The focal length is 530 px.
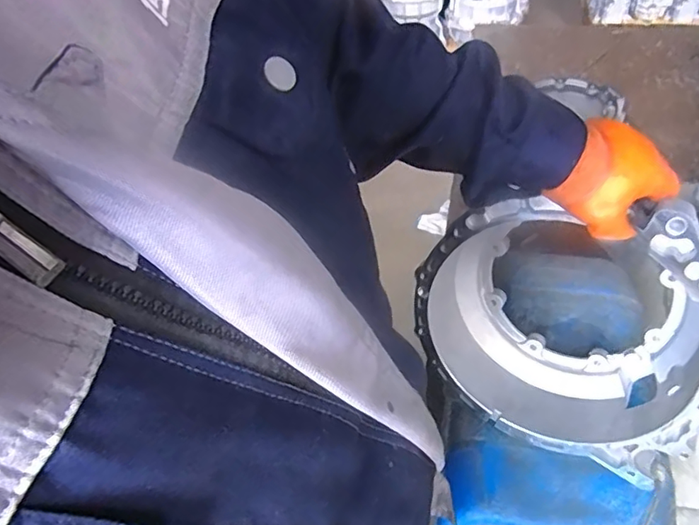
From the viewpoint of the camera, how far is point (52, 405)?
0.139 meters

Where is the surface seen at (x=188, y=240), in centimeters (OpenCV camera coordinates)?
(-4.7, -0.6, 16.5)

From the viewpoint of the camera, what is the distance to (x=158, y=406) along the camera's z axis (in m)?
0.160

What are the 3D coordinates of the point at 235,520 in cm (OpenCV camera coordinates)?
(-3.7, 8.6, 17.4)

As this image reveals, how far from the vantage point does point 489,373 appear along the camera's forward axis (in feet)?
2.313

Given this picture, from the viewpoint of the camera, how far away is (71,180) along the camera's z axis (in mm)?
149

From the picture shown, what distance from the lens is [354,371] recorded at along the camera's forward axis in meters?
0.224

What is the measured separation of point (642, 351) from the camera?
24.55 inches

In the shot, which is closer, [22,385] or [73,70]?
[22,385]

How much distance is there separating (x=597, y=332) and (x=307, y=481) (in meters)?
0.672

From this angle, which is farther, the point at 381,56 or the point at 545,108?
the point at 545,108

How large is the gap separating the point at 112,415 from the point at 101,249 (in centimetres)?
4.9

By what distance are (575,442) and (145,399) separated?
0.581 meters

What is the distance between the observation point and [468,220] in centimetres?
54.0

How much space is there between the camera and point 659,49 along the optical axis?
1681mm

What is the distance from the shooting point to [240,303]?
0.179 metres

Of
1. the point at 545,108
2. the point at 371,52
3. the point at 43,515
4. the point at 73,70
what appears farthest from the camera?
the point at 545,108

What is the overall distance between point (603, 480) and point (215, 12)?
625 mm

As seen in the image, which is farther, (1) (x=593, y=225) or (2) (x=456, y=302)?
(2) (x=456, y=302)

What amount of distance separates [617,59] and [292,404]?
1941mm

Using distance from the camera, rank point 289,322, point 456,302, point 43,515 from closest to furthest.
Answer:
point 43,515
point 289,322
point 456,302

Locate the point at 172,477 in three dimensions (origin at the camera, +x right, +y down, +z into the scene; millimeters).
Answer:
(-51, 64, 157)

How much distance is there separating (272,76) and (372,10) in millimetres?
184
